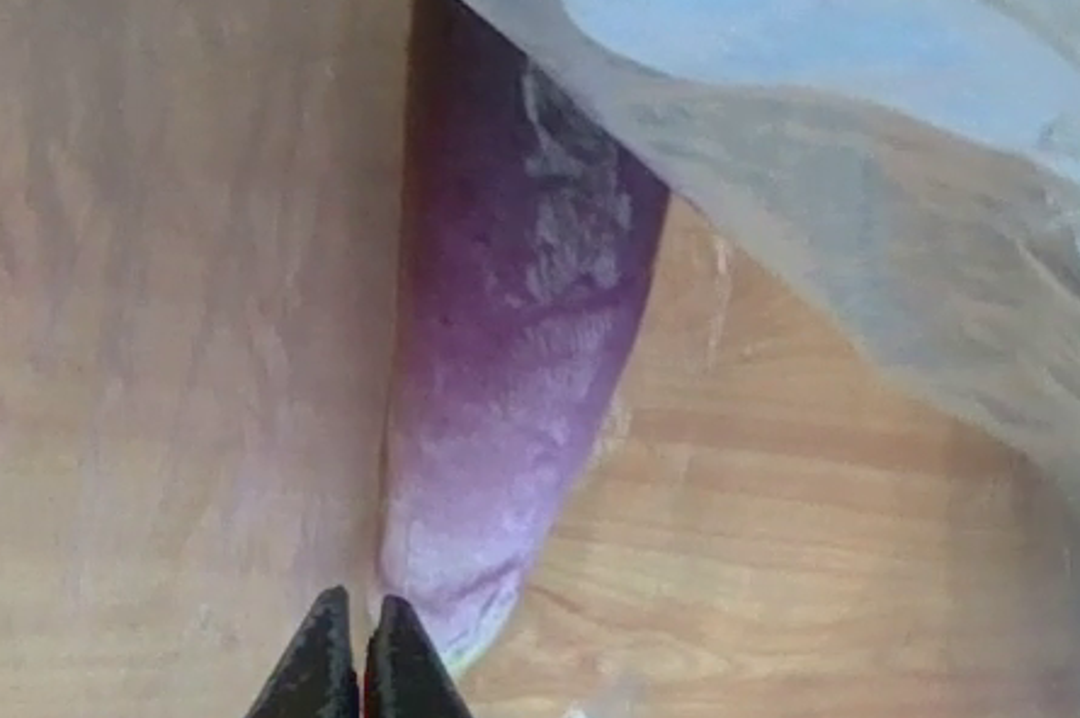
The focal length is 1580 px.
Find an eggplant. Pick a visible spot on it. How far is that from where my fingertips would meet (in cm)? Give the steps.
Where the fingertips would meet: pixel (363, 636), depth: about 14.9 cm
Eggplant: pixel (518, 331), depth: about 26.2 cm
Ahead = object depth - fingertip depth = 26.2 - 14.9 = 11.3 cm
Right of the fingertips: about 2.5 cm
Down from the fingertips: about -3.6 cm
Total distance = sqrt(ahead^2 + right^2 + down^2) = sqrt(11.3^2 + 2.5^2 + (-3.6)^2) = 12.1 cm
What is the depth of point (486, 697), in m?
0.331
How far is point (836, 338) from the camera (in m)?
0.361
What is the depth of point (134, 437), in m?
0.280
